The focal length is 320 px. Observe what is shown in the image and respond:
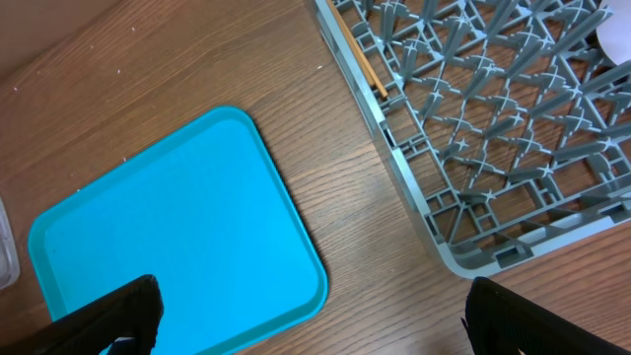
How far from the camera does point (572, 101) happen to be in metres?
0.353

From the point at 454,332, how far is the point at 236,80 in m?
0.429

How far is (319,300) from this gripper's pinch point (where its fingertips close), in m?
0.328

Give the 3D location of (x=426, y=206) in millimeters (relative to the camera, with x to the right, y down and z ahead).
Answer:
(104, 28, 292)

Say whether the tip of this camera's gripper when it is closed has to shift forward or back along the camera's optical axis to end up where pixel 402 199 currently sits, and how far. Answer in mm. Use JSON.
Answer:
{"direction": "forward", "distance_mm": 299}

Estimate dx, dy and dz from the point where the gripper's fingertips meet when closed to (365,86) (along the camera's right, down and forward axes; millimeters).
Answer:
(51, -122, 215)

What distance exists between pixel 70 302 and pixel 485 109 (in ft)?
2.127

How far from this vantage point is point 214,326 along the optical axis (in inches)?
17.23

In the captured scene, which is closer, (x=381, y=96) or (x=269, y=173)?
(x=381, y=96)

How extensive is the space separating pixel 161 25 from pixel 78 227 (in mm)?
337

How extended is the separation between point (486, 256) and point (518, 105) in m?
0.175

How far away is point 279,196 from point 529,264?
12.13 inches

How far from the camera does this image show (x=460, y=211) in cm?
36.8

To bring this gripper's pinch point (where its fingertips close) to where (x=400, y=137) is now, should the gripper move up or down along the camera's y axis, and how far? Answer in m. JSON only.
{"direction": "up", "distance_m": 0.083}

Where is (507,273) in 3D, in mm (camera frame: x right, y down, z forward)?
(225, 113, 366)

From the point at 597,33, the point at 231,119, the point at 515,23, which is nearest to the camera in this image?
the point at 597,33

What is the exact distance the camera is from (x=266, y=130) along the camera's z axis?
1.438 ft

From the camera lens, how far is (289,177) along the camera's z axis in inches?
16.85

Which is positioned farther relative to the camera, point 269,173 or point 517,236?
point 269,173

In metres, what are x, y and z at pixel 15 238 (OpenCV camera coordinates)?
(-0.489, 0.102, 0.522)

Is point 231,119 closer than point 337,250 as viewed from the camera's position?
No

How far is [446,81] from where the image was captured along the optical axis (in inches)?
15.22

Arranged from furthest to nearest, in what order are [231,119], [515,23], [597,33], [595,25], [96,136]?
[96,136] → [231,119] → [515,23] → [597,33] → [595,25]

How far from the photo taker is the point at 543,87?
1.169 ft

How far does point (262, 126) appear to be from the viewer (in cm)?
44.0

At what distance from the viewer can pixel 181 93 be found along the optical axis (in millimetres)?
469

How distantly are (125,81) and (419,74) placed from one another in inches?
17.03
